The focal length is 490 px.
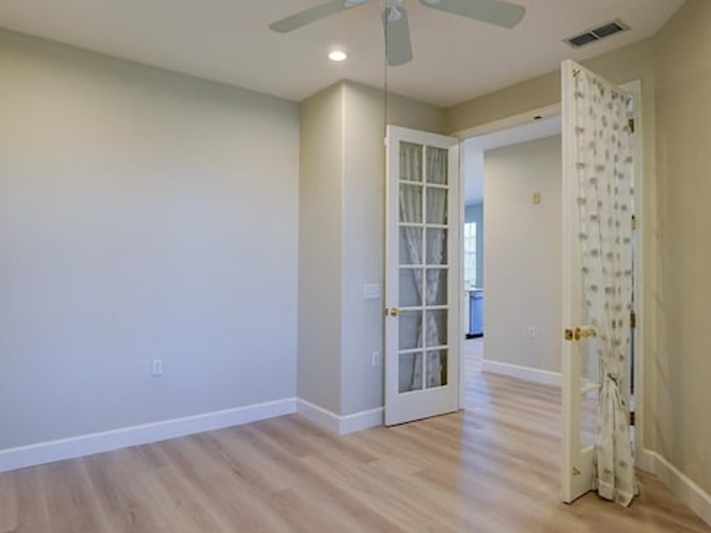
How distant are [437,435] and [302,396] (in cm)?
123

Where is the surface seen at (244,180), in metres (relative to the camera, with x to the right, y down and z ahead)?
(-0.92, -0.72, 4.08)

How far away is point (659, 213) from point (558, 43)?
128cm

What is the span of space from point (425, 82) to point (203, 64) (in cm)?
170

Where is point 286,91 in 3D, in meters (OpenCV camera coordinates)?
(-0.57, -1.48, 4.09)

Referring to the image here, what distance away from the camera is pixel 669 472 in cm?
275

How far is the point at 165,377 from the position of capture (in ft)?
12.3

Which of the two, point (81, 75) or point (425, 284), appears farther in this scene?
point (425, 284)

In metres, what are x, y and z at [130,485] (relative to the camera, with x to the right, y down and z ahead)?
(-1.31, 1.28, 2.97)

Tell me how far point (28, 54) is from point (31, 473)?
264 centimetres

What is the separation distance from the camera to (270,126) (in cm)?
423

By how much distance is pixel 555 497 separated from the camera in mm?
2672

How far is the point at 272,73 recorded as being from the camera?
371cm

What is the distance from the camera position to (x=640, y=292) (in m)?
2.98

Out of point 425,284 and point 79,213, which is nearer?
point 79,213

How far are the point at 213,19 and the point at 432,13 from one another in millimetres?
1295

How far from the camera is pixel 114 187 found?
11.6 feet

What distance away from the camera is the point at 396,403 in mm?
3966

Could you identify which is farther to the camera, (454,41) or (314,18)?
(454,41)

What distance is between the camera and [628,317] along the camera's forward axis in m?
2.90

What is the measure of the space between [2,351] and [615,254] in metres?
3.82

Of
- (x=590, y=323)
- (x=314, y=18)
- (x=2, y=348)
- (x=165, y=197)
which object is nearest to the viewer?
(x=314, y=18)

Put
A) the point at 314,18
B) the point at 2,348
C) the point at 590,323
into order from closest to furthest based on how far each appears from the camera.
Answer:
the point at 314,18
the point at 590,323
the point at 2,348
